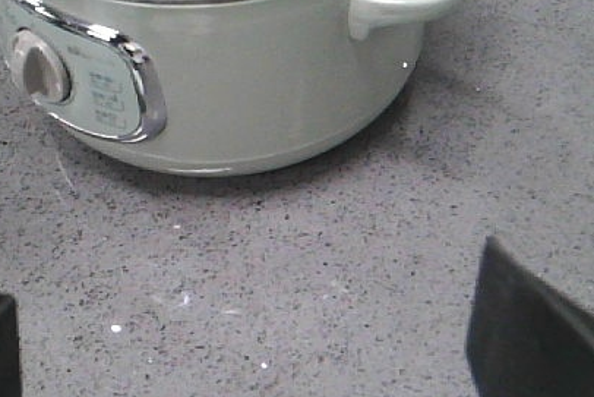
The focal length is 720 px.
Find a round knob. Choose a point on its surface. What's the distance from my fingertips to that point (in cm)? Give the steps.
Where the fingertips would meet: at (243, 321), depth ≈ 11.7 cm
Round knob: at (40, 71), depth ≈ 35.3 cm
Ahead = object depth - fingertip depth = 35.3 - 11.7 = 23.6 cm
Right of the fingertips ≈ -9.3 cm
Down from the fingertips ≈ -5.8 cm
Straight-line distance = sqrt(ahead^2 + right^2 + down^2) = sqrt(23.6^2 + (-9.3)^2 + (-5.8)^2) = 26.0 cm
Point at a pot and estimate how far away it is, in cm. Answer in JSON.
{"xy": [250, 81], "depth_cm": 33.3}
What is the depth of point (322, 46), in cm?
33.1
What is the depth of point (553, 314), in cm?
9.3
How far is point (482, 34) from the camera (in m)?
0.48
